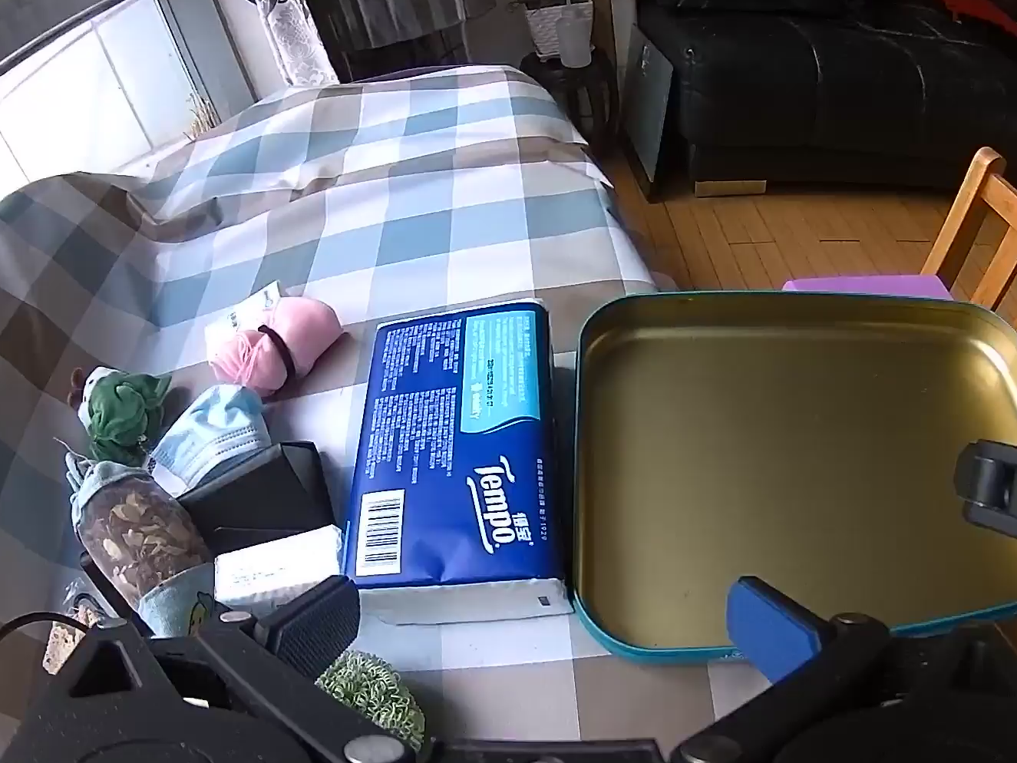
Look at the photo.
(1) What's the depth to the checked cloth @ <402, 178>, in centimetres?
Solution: The checked cloth @ <402, 178> sits about 47.0 cm away.
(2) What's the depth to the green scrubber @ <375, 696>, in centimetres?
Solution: The green scrubber @ <375, 696> sits about 21.1 cm away.
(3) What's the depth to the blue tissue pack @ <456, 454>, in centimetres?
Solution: The blue tissue pack @ <456, 454> sits about 24.5 cm away.
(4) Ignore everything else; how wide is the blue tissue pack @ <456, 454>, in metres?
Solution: About 0.090 m.
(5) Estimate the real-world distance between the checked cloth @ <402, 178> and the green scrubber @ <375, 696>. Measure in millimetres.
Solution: Around 438 mm, point to point.
